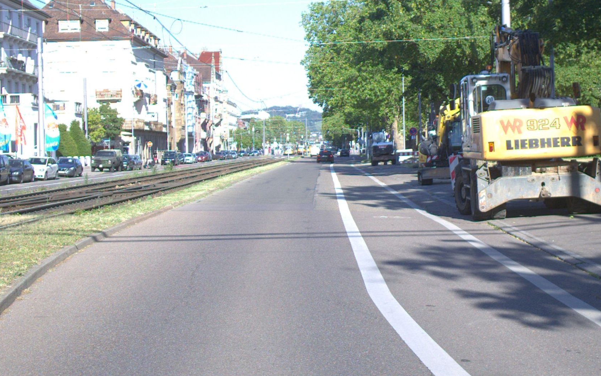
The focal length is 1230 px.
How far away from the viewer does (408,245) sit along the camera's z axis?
20471 mm

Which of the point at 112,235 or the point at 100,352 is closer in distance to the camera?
the point at 100,352

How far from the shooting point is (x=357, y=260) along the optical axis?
17881mm

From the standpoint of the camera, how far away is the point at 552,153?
2532cm

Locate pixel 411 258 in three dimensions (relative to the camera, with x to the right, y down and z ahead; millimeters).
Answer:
(1651, 1028, 18292)

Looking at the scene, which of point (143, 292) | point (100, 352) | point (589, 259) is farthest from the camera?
point (589, 259)

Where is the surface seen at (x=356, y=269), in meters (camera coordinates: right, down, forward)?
(0.74, 1.08, 16.36)

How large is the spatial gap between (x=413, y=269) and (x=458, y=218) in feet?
40.4

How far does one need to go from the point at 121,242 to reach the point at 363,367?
12.6m

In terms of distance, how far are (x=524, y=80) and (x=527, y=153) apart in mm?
3543

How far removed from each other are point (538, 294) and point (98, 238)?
9295 millimetres

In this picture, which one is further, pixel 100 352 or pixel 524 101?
pixel 524 101

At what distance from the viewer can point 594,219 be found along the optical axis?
25.2 metres

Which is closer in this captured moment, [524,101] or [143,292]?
[143,292]

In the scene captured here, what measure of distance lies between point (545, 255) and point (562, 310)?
6.67 metres

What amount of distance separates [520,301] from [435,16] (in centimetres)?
4623

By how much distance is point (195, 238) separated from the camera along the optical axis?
73.0 ft

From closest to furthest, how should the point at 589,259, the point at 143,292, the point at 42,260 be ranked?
the point at 143,292, the point at 42,260, the point at 589,259

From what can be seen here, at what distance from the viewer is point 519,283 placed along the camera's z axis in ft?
49.0

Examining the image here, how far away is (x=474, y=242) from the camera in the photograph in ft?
70.0

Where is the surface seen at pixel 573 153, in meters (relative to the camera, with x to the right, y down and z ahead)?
(5.62, -0.70, 25.34)

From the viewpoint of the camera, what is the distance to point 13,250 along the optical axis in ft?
58.8

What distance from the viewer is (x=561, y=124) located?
25281 millimetres
